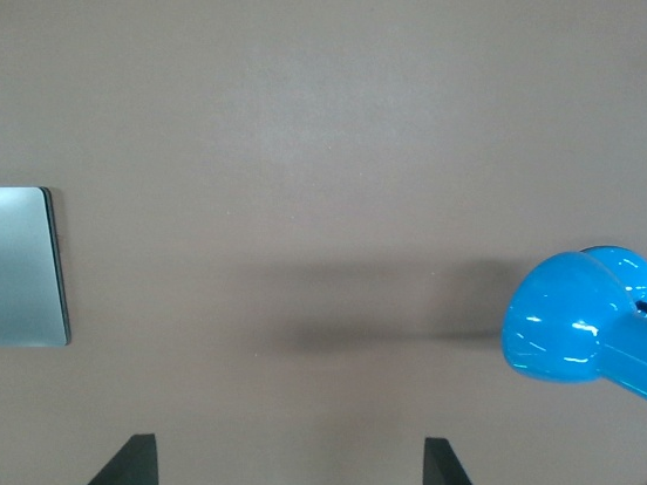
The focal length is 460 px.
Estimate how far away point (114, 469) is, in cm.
12.4
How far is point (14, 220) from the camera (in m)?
0.569
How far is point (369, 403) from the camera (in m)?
0.618
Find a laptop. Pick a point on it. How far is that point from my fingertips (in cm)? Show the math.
Where the fingertips would meet: pixel (295, 448), depth: about 16.4 cm
Laptop: pixel (6, 289), depth: about 59.2 cm
Ahead = object depth - fingertip depth = 59.2 - 16.4 = 42.8 cm
Right of the fingertips: about -40.9 cm
Down from the fingertips: about -5.1 cm
Distance = sqrt(ahead^2 + right^2 + down^2) = sqrt(42.8^2 + (-40.9)^2 + (-5.1)^2) = 59.4 cm
